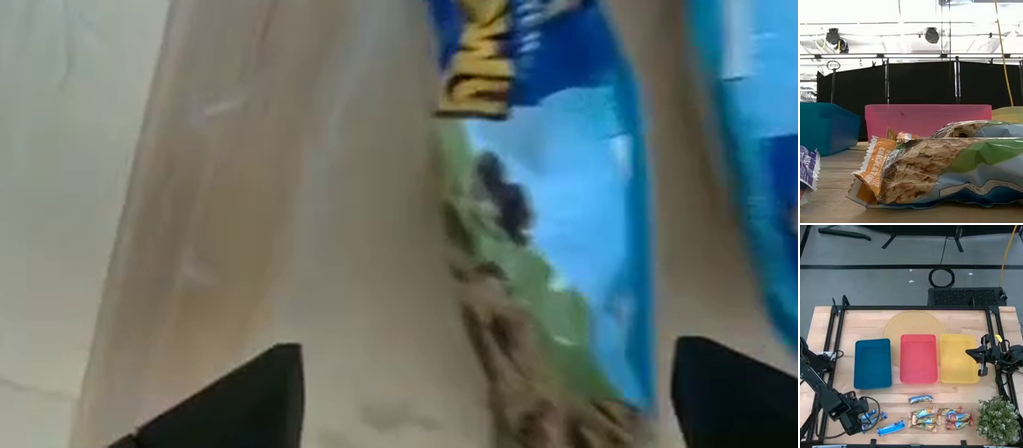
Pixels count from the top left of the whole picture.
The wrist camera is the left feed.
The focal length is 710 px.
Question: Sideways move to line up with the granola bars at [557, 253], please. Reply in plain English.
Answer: 0.4 inches to the right or so.

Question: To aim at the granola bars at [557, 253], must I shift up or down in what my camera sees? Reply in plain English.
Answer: I'd say up.

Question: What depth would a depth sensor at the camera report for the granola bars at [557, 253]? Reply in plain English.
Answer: Close to 4.0 inches.

